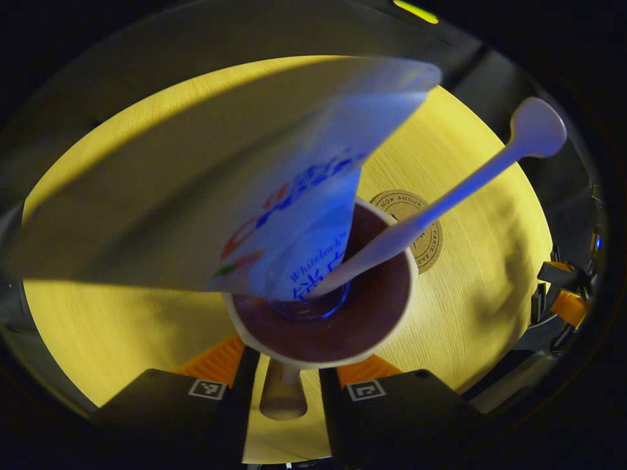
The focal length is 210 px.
Q: Is the distance from the camera to the yellow table at (132, 326) smaller than the distance from the camera to the point at (430, 160)? (yes/no)
A: yes
Q: So how far away from us is the round coaster at (430, 237) in this picture?
A: 0.202 meters
Q: How far from the yellow table at (132, 326) is the round coaster at (430, 237)?
A: 0.334 meters
Q: How much distance separates the camera from the point at (189, 313)?
A: 0.152 meters
